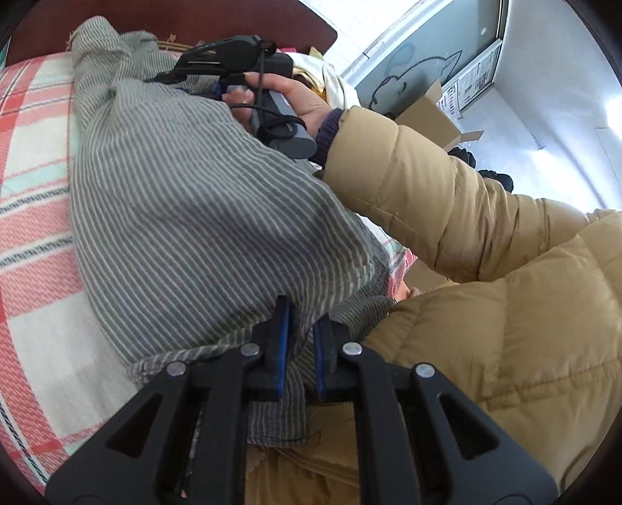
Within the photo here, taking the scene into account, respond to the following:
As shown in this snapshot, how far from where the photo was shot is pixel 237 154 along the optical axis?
0.111m

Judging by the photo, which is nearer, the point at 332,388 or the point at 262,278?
the point at 332,388

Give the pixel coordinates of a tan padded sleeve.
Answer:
(428, 202)

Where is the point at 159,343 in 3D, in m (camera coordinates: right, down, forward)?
(-0.062, 0.040, 0.085)

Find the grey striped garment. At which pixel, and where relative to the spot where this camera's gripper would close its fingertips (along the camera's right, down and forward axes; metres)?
(202, 218), offset (-0.043, -0.048, -0.035)

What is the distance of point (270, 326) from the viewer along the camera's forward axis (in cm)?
9.3

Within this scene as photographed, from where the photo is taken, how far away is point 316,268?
112 mm

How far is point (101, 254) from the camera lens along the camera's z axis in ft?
0.243

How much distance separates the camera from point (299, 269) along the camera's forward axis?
0.113 meters

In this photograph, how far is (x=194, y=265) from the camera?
9.6 cm

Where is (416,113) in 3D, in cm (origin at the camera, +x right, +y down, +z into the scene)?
(63.2, -76.7, 108.3)

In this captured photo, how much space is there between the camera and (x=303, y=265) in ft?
0.369

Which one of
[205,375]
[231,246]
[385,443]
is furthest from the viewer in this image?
[231,246]

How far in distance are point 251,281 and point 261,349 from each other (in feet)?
0.118

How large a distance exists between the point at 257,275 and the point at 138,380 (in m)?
0.077

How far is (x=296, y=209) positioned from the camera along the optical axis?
10.8cm

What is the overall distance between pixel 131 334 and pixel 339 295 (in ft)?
0.315

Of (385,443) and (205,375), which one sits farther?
(205,375)

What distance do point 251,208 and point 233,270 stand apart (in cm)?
2.9
